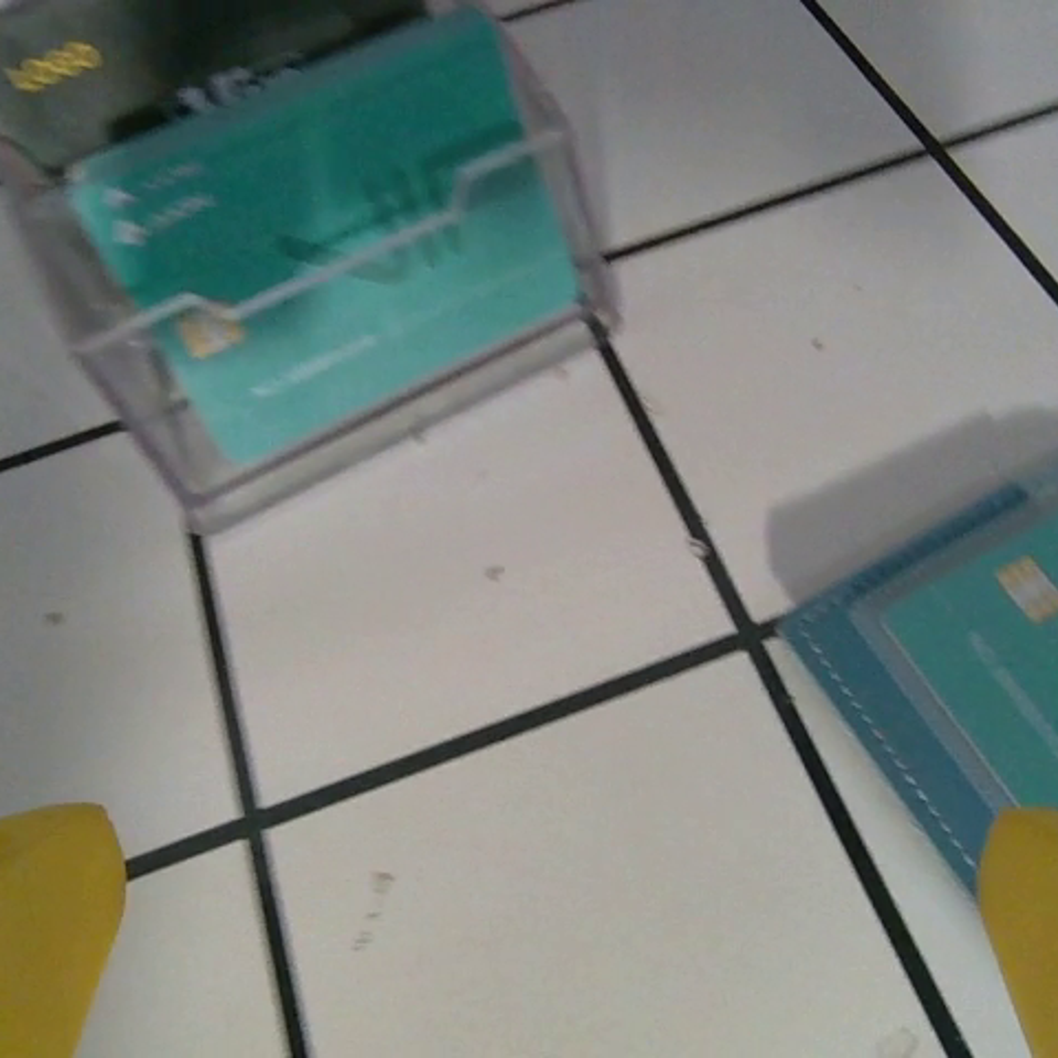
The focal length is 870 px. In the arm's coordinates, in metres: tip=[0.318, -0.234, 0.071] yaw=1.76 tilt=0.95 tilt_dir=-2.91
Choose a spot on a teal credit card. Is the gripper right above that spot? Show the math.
Teal credit card: at (243, 199)
Where the gripper would land: (568, 904)
Gap right in the picture ≈ -0.058 m
Gap up in the picture ≈ 0.120 m
Picture right, in the arm's axes = (cos(yaw), sin(yaw)) = (cos(1.76), sin(1.76)) = (-0.188, 0.982)
Picture up, in the arm's axes = (-sin(yaw), cos(yaw)) = (-0.982, -0.188)
Move = gap right × picture right + gap up × picture up = -0.058 × (-0.188, 0.982) + 0.120 × (-0.982, -0.188) = (-0.107, -0.080) m
New position = tip + move = (0.318, -0.234) + (-0.107, -0.080) = (0.211, -0.314) m
Distance to move = √((-0.107)² + (-0.080)²) = 0.134 m
Lined up (within 0.02 m)? 0.134 ≥ 0.02, so no
